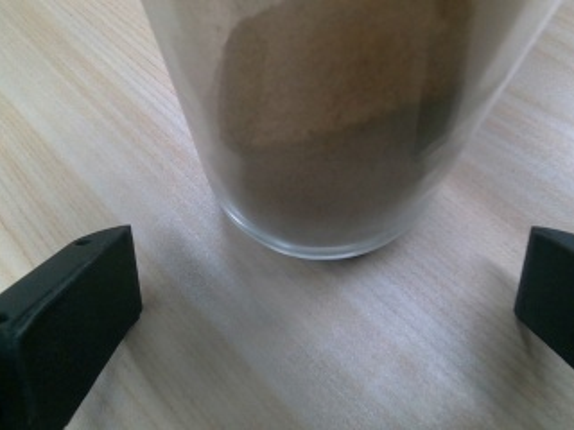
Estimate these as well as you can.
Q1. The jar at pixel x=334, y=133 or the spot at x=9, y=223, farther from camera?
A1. spot at x=9, y=223

